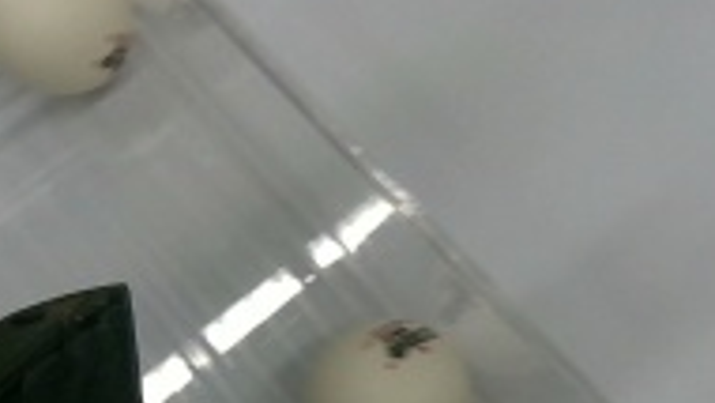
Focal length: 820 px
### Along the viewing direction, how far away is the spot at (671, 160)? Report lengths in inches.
9.4 inches.

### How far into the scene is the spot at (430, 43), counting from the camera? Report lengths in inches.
10.3 inches.

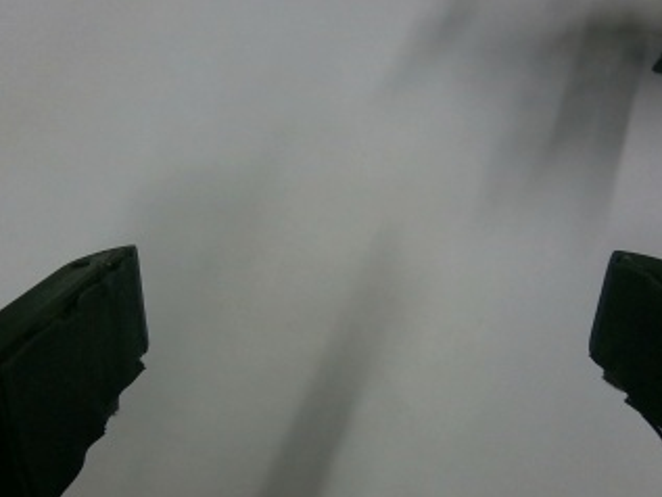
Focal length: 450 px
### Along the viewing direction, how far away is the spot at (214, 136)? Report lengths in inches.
9.0 inches.

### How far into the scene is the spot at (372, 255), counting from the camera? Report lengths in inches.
8.4 inches.

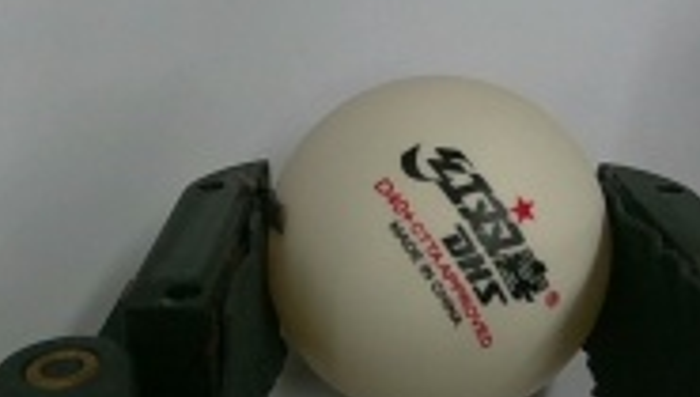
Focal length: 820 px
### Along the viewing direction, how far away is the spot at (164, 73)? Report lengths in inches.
5.0 inches.

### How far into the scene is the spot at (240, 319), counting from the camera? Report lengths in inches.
3.0 inches.

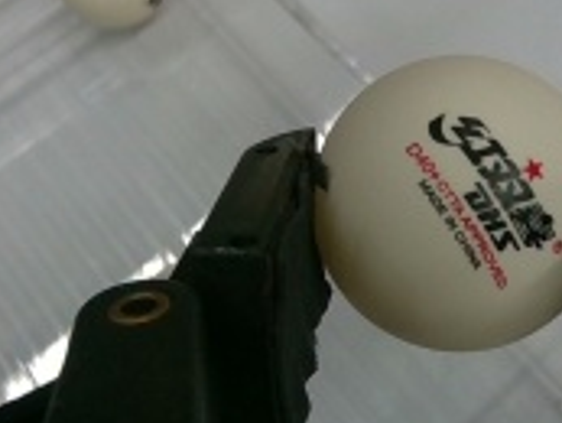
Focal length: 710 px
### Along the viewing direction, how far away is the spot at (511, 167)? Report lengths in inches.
2.8 inches.

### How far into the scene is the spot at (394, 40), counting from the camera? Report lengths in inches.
10.6 inches.

